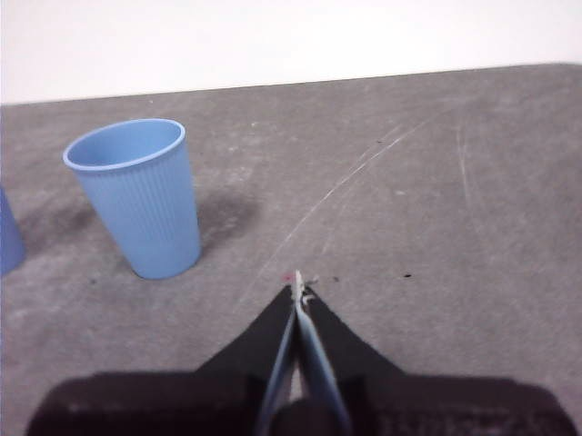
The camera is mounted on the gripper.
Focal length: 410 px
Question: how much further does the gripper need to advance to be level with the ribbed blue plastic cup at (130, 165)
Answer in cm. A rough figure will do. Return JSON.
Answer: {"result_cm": 14}

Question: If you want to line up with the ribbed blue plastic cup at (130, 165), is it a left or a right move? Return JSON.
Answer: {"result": "left"}

